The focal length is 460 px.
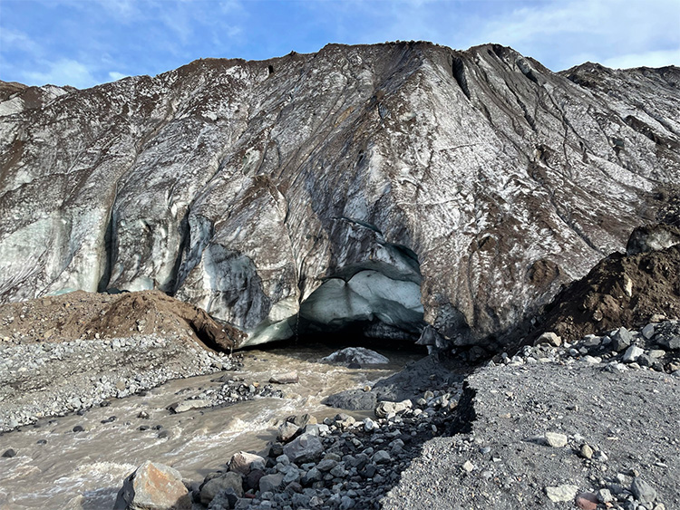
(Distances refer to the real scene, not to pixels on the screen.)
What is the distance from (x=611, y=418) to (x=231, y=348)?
15.2 m

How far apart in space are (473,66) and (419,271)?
62.2 feet

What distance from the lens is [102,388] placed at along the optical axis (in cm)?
1287

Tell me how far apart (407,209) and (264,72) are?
916 inches

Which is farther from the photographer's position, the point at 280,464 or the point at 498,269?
the point at 498,269

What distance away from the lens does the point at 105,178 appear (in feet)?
90.4

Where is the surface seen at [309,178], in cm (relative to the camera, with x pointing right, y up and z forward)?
(-158, 401, 2370)

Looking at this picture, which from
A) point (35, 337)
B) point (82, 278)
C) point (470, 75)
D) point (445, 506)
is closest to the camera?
point (445, 506)

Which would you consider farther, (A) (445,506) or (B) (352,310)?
(B) (352,310)

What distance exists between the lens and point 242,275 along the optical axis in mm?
20422

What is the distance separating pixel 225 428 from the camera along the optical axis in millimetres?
10133

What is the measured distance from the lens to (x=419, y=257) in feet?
58.0

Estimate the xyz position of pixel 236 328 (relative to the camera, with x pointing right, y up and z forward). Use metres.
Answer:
(-4.43, -3.13, 19.44)

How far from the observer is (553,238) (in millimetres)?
17625

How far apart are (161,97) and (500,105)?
79.1ft

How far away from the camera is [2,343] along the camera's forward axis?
14.1 m

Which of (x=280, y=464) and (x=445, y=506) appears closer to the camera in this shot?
(x=445, y=506)

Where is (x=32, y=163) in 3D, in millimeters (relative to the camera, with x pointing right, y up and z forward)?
(-19462, 5790, 28828)

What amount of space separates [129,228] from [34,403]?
14.4 metres

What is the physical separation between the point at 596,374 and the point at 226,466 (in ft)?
21.9

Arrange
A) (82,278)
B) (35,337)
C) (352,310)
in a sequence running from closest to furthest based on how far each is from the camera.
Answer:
1. (35,337)
2. (352,310)
3. (82,278)

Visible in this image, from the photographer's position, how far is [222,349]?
18484 mm

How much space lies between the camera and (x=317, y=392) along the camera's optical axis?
12.8 m
